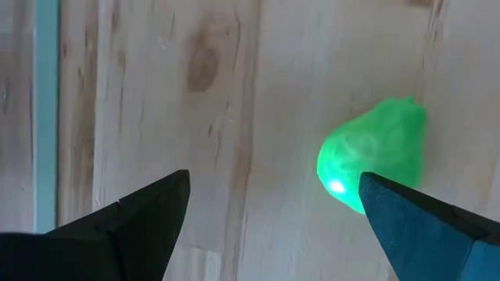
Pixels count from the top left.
[INFO] the green fruit lateral offset from jaws (mm; count right as positive): 46
[INFO] Aim at the green fruit image vertical direction: up
[INFO] gripper approach offset of the green fruit (mm): 8
